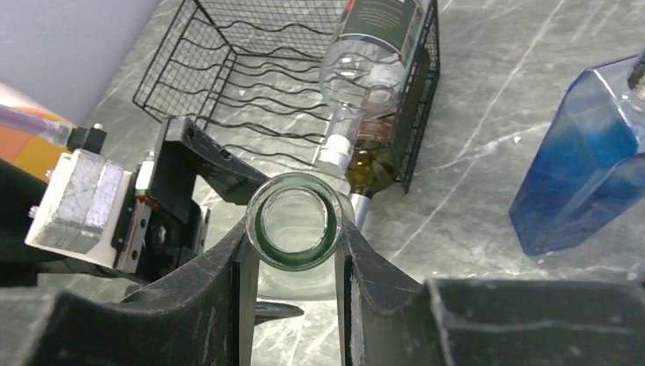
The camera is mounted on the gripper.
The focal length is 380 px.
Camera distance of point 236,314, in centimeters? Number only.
10.1

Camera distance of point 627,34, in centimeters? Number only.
50.8

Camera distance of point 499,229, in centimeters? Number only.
46.5

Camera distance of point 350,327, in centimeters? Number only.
9.8

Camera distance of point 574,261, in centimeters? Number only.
43.2

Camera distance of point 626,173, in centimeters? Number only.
22.8

